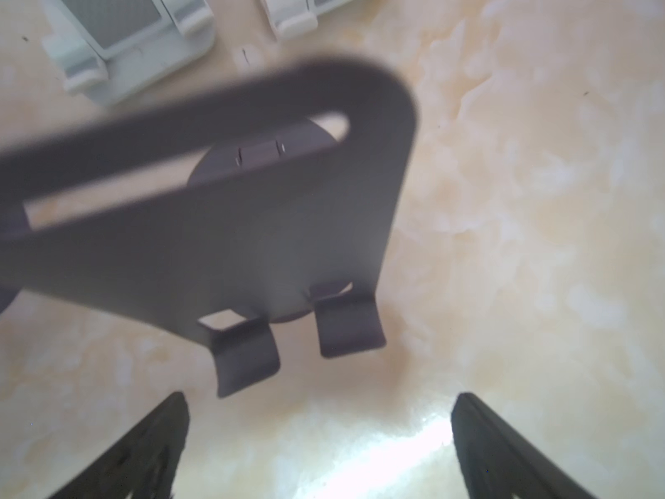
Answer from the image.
Relative to the camera, the surface at (x=15, y=311) sits at a depth of 4.5 inches.
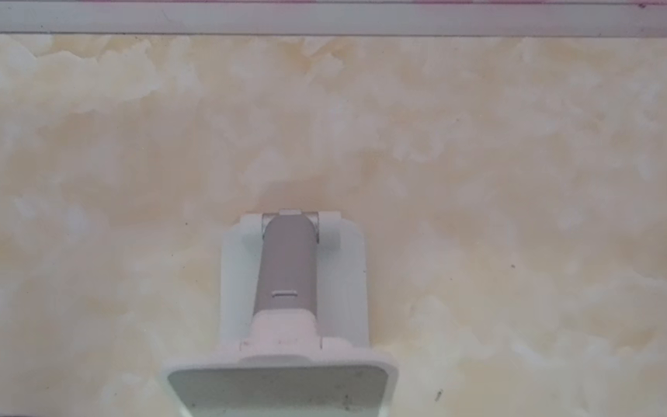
Relative to the camera, the surface at (x=342, y=315) sits at a depth of 9.1 inches.
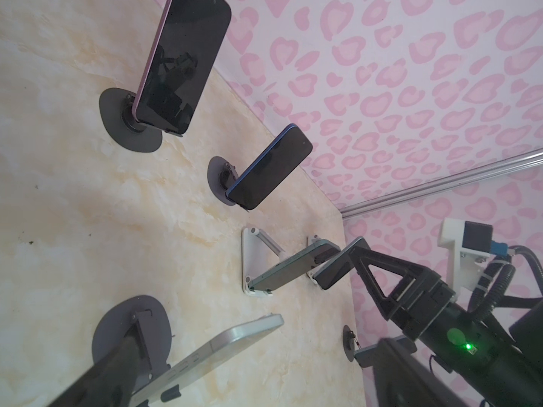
Relative to the camera, the surface at (x=102, y=182) sits at a depth of 10.7 inches.
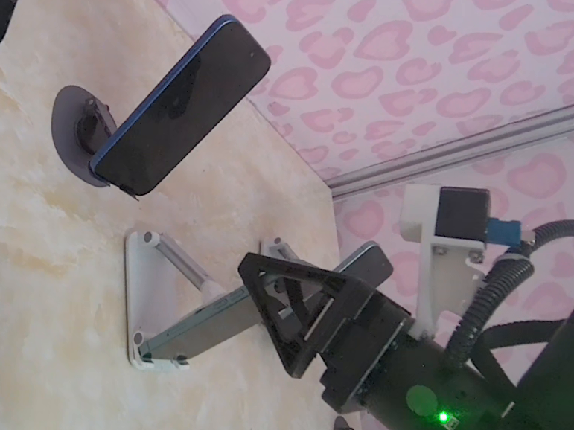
Relative to the camera, the surface at (x=337, y=114) sits at a depth of 34.6 inches.
